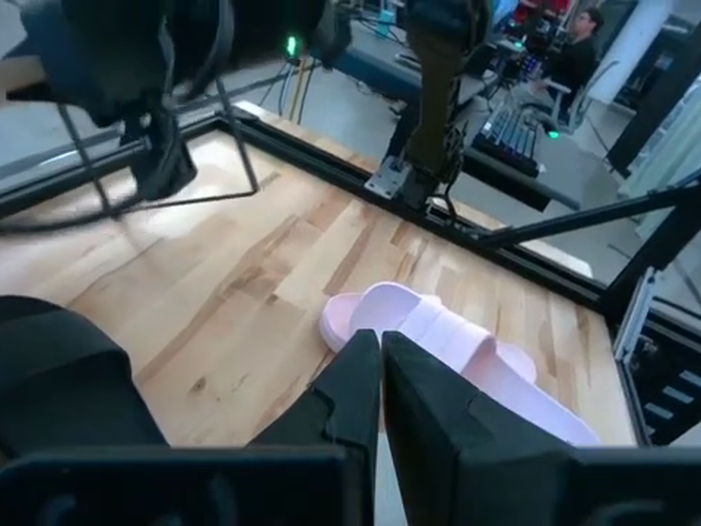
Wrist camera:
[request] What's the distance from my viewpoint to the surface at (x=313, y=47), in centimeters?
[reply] 30.2 centimeters
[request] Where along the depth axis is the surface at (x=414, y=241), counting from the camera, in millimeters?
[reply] 787 millimeters
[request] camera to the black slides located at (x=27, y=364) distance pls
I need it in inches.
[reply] 12.5 inches
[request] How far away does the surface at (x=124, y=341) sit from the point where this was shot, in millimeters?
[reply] 416 millimeters
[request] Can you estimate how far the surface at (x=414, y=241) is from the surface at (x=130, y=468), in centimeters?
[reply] 76.4 centimeters
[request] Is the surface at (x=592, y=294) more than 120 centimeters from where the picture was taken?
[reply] no
